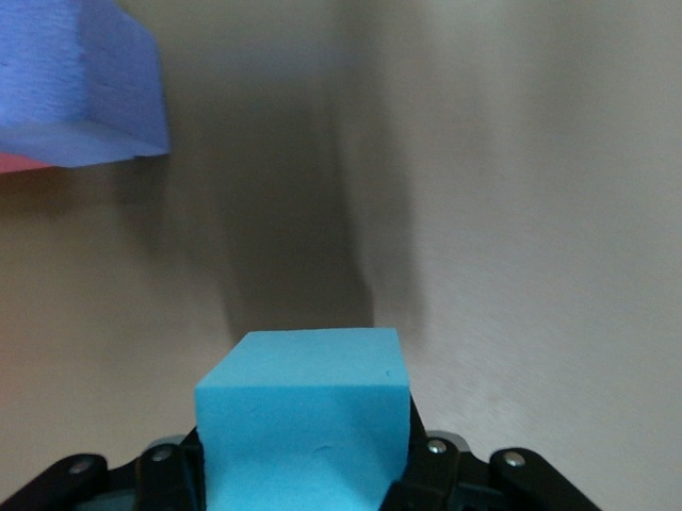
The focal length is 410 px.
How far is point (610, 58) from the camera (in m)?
0.19
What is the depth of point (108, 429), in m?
0.22
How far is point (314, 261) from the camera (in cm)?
20.5
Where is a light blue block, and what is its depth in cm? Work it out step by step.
Pixel: (304, 409)
Opposite edges: (197, 419), (408, 419)
Apparent size = 408 - 197 = 211 px
True size ≈ 5.7 cm
Distance from the camera = focal length * true size / apparent size = 410 * 5.7 / 211 = 11.1 cm
